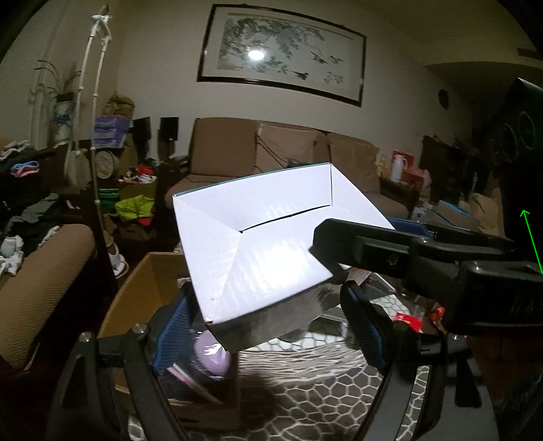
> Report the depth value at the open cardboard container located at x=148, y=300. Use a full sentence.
The open cardboard container located at x=148, y=300 sits 35.6 centimetres from the camera.
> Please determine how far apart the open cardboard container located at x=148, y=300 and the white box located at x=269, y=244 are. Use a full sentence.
The straight-line distance between the open cardboard container located at x=148, y=300 and the white box located at x=269, y=244 is 39.0 centimetres.
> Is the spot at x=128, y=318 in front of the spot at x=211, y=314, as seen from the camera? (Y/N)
N
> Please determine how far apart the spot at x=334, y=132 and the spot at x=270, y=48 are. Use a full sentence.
Measured point to point, the spot at x=334, y=132 and the spot at x=270, y=48 are 110.8 centimetres apart.
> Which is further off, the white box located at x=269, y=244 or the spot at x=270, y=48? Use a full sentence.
Measured from the camera, the farther of the white box located at x=269, y=244 and the spot at x=270, y=48 is the spot at x=270, y=48.
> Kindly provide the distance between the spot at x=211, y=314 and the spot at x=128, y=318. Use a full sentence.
Measured in 3D, the distance from the spot at x=211, y=314 to the spot at x=128, y=318 is 31.3 centimetres.
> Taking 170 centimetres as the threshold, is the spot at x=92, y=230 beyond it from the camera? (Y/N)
N
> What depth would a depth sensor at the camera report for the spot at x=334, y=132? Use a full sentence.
The range from the camera to the spot at x=334, y=132 is 202.1 centimetres.
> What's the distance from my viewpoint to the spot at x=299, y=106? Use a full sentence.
Looking through the camera, the spot at x=299, y=106 is about 186.7 centimetres away.
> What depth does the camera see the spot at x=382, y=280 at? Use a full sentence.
The camera depth at the spot at x=382, y=280 is 62.0 centimetres.
